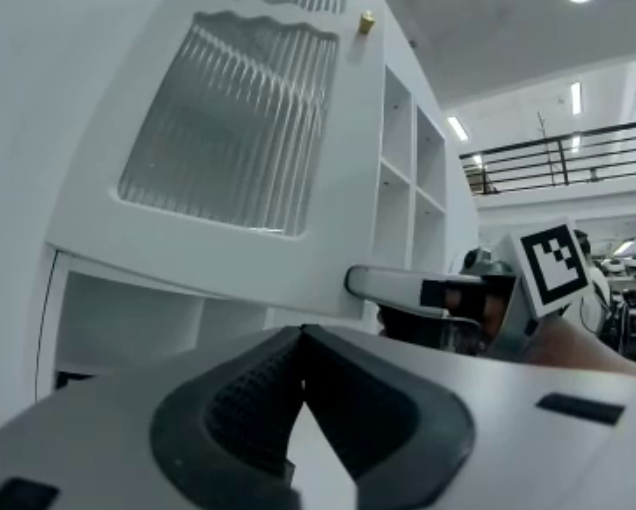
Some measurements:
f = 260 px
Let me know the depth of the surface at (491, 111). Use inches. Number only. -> 159.4
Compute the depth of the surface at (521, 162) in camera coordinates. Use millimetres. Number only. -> 3748
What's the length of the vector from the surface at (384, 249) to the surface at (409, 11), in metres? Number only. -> 4.126
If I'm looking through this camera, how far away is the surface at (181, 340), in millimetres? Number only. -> 510
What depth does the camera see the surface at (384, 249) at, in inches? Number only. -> 28.2
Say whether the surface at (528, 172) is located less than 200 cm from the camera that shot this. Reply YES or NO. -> NO.
